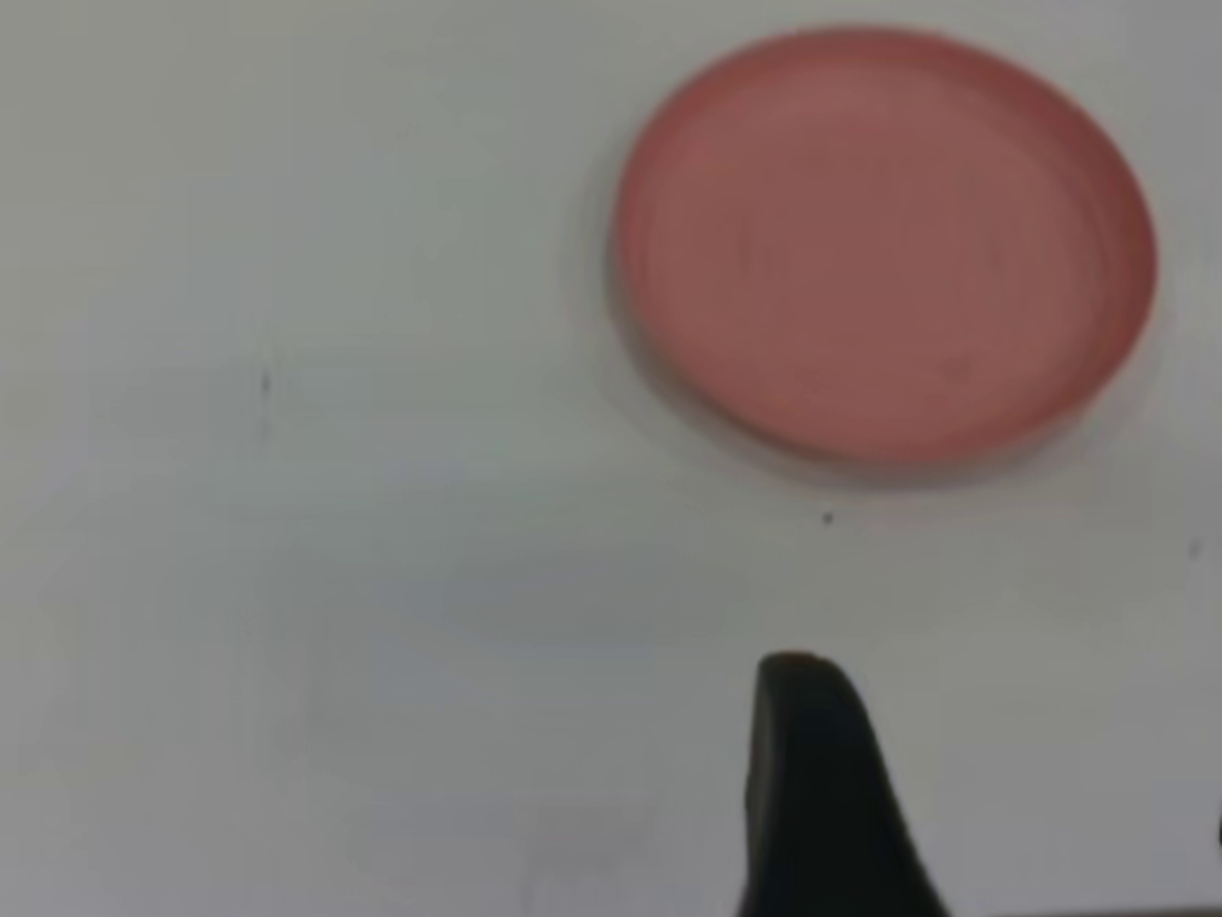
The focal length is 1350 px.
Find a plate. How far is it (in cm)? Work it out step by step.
Position in the image: (884, 244)
Opposite edges: (614, 245), (1156, 245)
Size in the image = 1156 - 614 = 542 px
True size ~ 19.7 cm
Distance from the camera = focal length * true size / size in the image = 1350 * 19.7 / 542 = 49.1 cm
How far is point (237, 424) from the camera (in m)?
0.490
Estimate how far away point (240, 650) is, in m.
0.449
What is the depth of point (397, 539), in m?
0.467
